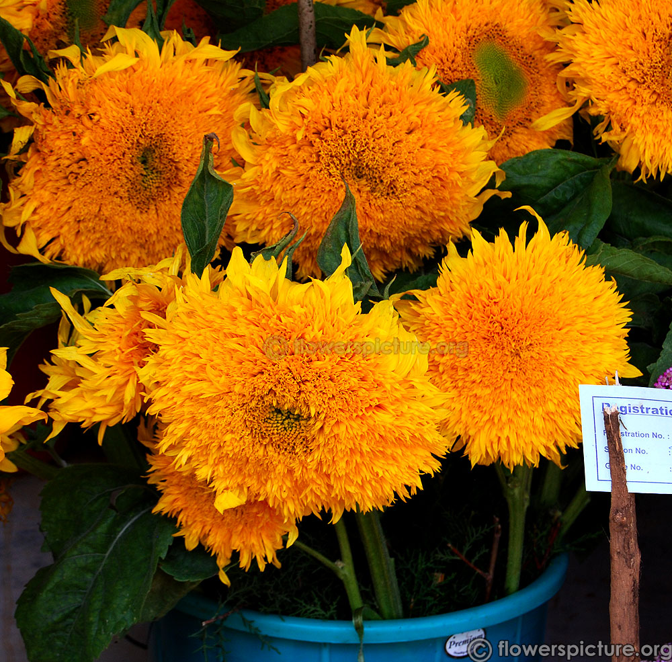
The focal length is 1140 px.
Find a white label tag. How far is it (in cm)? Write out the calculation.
Pixel: (463, 642)
Opposite edges: (446, 652), (484, 630)
Apparent span = √((484 − 446)² + (652 − 630)²) = 44 px
Physical span ≈ 3.3 cm
Depth = focal length × physical span / apparent span = 1140 × 3.3 / 44 = 85.5 cm
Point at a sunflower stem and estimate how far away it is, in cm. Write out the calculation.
Pixel: (516, 521)
Opposite edges: (509, 595), (519, 464)
Apparent span = √((519 − 509)² + (595 − 464)²) = 131 px
Physical span ≈ 9.9 cm
Depth = focal length × physical span / apparent span = 1140 × 9.9 / 131 = 86.2 cm
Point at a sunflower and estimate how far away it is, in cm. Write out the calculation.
Pixel: (290, 393)
Opposite edges: (145, 331), (438, 455)
Apparent span = √((438 − 145)² + (455 − 331)²) = 318 px
Physical span ≈ 19.4 cm
Depth = focal length × physical span / apparent span = 1140 × 19.4 / 318 = 69.5 cm
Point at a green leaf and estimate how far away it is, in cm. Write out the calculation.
Pixel: (205, 210)
Opposite edges: (198, 274), (213, 133)
Apparent span = √((213 − 198)² + (274 − 133)²) = 142 px
Physical span ≈ 9.4 cm
Depth = focal length × physical span / apparent span = 1140 × 9.4 / 142 = 75.5 cm
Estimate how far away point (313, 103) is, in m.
0.799
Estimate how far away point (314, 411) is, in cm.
68.6
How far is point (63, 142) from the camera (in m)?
0.825
